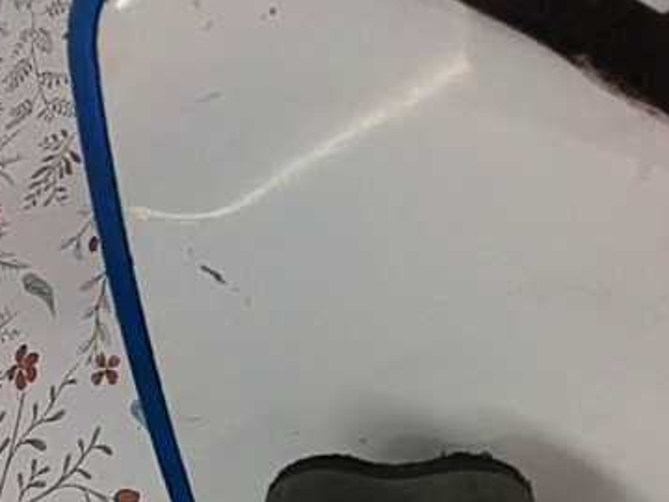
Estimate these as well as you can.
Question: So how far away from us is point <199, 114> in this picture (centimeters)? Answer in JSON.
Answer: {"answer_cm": 9.0}

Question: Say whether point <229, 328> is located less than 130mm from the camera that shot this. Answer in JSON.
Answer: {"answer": true}

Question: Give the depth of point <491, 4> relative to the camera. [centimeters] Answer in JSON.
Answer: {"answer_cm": 6.6}

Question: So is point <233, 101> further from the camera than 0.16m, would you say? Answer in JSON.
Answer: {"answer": false}

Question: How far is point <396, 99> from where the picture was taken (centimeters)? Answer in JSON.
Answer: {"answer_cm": 8.1}

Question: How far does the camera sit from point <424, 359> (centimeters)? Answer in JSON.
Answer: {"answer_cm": 9.4}

